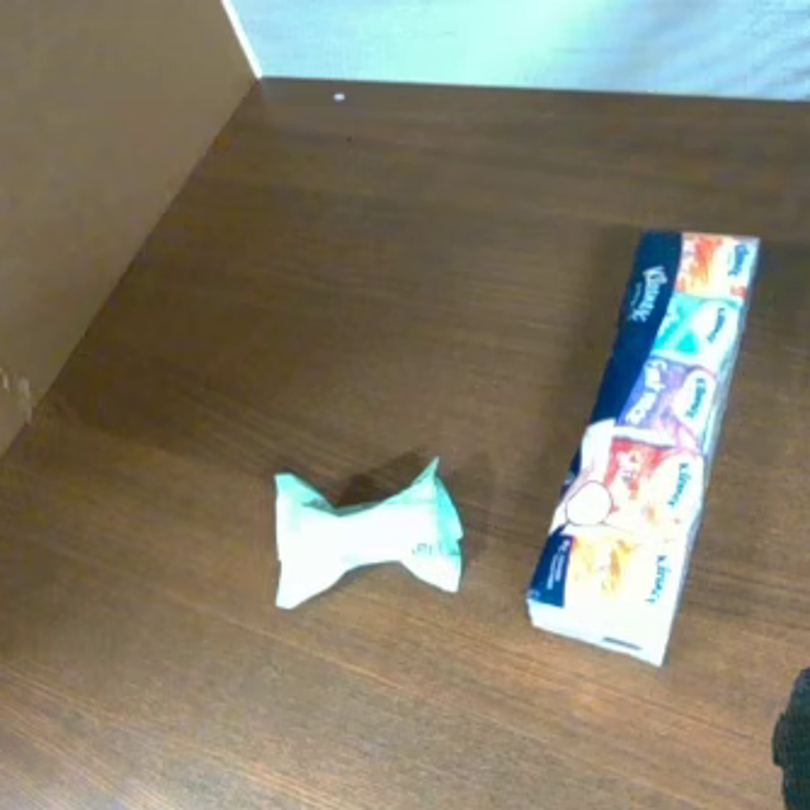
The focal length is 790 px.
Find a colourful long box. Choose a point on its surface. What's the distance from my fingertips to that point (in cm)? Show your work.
Where the fingertips would meet: pixel (391, 718), depth: about 9.5 cm
Colourful long box: pixel (605, 590), depth: about 40.5 cm
Forward = object depth - fingertip depth = 40.5 - 9.5 = 31.0 cm
Right of the fingertips: about 10.6 cm
Down from the fingertips: about 4.4 cm
Distance = sqrt(forward^2 + right^2 + down^2) = sqrt(31.0^2 + 10.6^2 + 4.4^2) = 33.1 cm
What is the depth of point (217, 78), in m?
0.768
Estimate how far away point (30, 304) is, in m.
0.634
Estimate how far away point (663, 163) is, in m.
0.613
